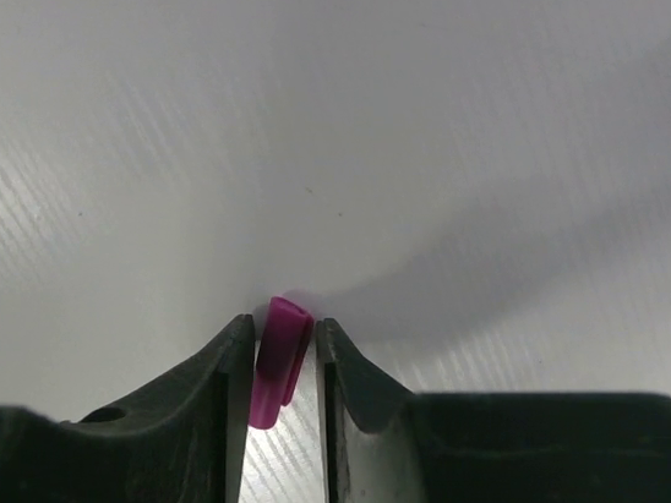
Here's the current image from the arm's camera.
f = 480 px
Does the purple cap fit in 1 inch of space side to side? yes
